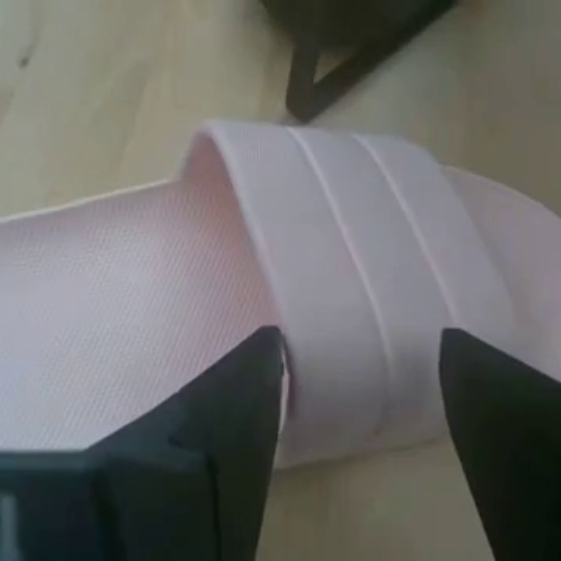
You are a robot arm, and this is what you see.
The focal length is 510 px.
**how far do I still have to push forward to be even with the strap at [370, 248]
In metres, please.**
To be level with the strap at [370, 248], the gripper must still advance 0.017 m.

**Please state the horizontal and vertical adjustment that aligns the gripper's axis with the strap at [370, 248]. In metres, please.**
The in-plane displacement from the gripper axis to the strap at [370, 248] amounts to 0.002 m right and 0.021 m up.

